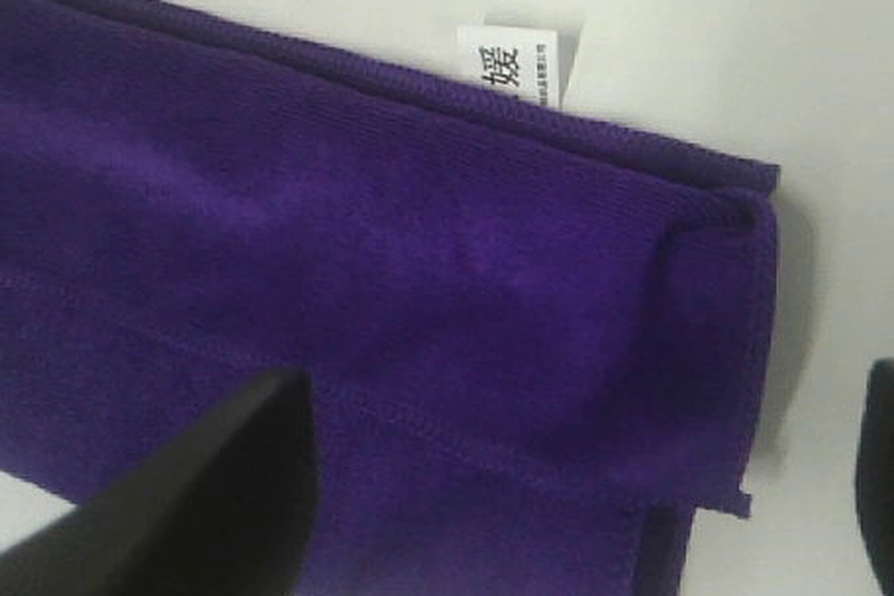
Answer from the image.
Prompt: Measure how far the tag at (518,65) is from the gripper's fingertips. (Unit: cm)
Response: 13.0

